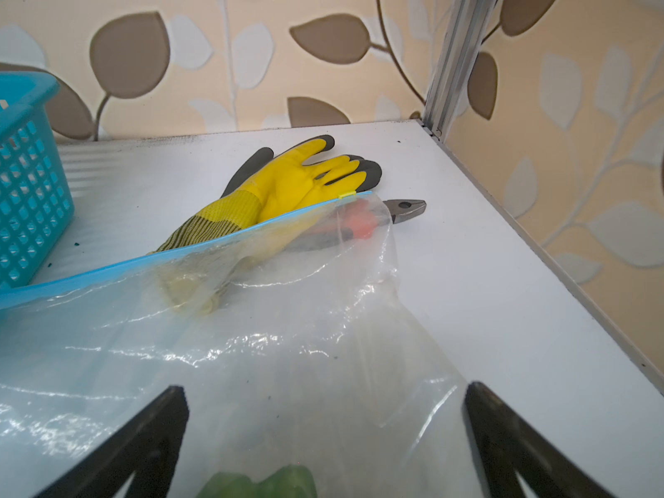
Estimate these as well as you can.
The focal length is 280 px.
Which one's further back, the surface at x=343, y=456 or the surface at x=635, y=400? The surface at x=635, y=400, I'd say.
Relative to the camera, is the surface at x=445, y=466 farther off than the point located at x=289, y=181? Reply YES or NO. NO
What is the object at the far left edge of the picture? It is a turquoise plastic basket with holes in its sides.
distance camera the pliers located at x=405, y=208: Estimated at 29 centimeters.
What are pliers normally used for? Gripping, bending or cutting things
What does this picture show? A clear plastic bag with a blue zip edge is in front of work gloves, a hand tool and a turquoise basket on a white surface, with leaf-patterned wallpaper behind.
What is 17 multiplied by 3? 17 multiplied by 3 is 51.
